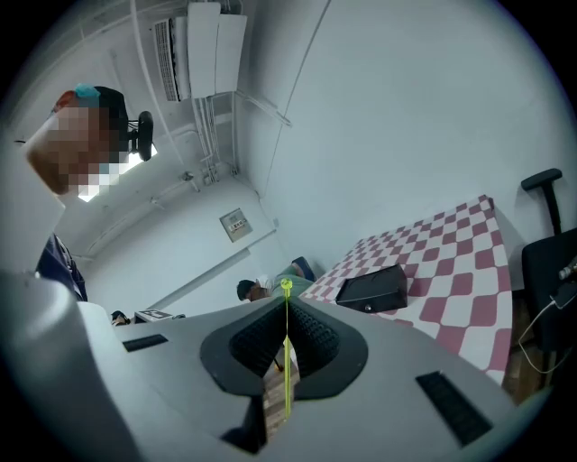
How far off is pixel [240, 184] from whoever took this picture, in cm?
283.4 cm

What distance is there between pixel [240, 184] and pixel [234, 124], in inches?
51.4 in

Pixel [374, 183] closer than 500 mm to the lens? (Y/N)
N

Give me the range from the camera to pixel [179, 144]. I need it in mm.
1626 mm

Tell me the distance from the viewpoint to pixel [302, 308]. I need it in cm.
8.5 cm

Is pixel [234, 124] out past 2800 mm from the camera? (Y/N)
N

